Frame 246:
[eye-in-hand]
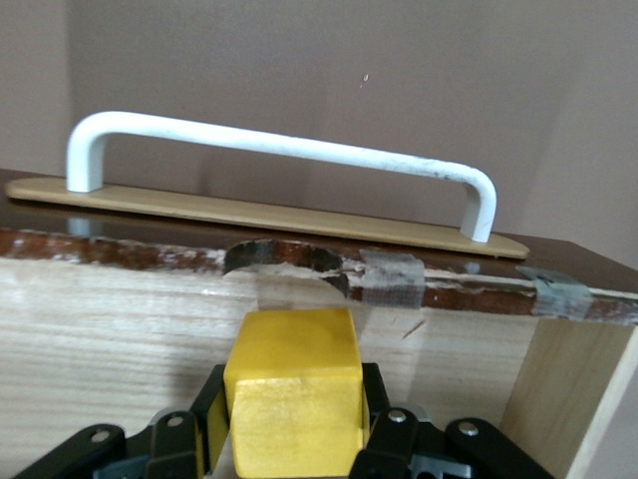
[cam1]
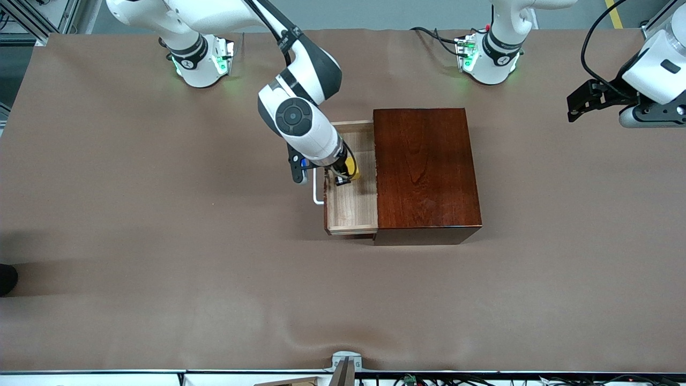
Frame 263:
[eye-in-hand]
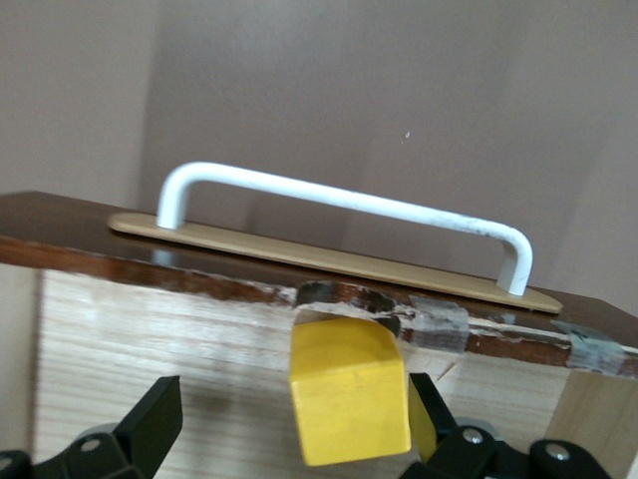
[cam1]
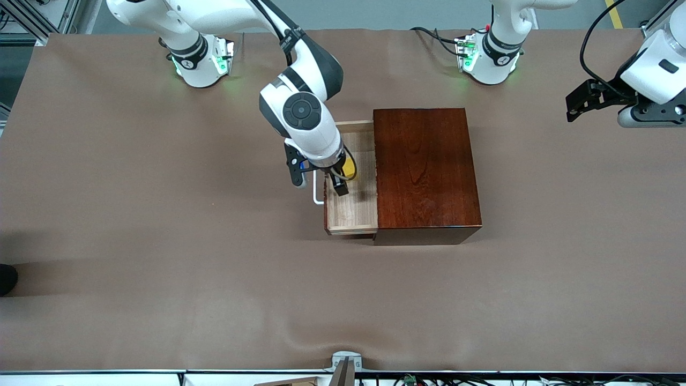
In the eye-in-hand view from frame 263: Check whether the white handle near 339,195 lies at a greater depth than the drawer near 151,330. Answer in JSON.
{"estimate": false}
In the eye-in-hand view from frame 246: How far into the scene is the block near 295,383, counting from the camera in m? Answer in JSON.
{"estimate_m": 0.136}
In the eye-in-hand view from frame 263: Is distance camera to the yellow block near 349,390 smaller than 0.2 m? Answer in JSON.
{"estimate": true}
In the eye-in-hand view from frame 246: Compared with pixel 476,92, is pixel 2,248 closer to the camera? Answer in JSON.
{"estimate": true}
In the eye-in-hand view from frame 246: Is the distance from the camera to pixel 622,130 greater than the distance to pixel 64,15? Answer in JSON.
{"estimate": true}
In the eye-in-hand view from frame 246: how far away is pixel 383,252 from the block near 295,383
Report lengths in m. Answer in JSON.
{"estimate_m": 0.056}
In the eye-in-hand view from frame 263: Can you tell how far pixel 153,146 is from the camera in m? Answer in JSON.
{"estimate_m": 0.292}
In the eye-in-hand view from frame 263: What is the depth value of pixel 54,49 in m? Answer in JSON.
{"estimate_m": 0.271}
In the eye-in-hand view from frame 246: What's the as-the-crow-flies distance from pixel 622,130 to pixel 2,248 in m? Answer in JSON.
{"estimate_m": 0.394}
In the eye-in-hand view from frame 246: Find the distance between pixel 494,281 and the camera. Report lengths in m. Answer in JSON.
{"estimate_m": 0.128}
